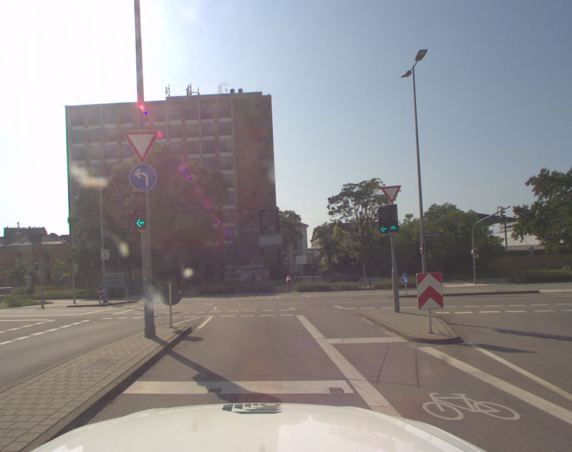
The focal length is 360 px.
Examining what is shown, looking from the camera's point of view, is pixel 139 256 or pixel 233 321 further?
pixel 139 256

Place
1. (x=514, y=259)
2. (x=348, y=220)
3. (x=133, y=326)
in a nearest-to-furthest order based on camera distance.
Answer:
(x=133, y=326), (x=514, y=259), (x=348, y=220)

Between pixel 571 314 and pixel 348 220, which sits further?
pixel 348 220

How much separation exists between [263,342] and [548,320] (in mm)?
7341

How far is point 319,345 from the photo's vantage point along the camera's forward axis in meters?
7.12

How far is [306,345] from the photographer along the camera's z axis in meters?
7.21

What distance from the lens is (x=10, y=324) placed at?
1219 centimetres

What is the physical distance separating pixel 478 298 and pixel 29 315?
21.0m

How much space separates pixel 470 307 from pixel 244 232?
62960 millimetres

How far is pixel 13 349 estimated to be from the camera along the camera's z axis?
725 centimetres

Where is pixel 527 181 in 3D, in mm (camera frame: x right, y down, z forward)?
(28883, -4970, 48372)

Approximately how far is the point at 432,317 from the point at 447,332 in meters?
2.09

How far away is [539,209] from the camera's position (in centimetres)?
4415

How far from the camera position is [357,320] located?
10.3 meters

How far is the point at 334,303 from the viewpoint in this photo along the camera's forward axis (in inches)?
623

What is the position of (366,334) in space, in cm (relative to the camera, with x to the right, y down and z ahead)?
(178, 248, 833)

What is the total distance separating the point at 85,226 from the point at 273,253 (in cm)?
3003

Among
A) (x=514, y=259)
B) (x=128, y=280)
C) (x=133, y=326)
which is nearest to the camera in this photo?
(x=133, y=326)

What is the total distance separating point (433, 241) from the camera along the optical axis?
122 ft

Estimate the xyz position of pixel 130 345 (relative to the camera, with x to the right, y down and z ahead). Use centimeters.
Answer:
(-318, 238, 675)

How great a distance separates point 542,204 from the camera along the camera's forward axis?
4365 cm

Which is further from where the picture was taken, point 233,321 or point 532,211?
point 532,211

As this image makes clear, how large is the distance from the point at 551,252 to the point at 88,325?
50.8m
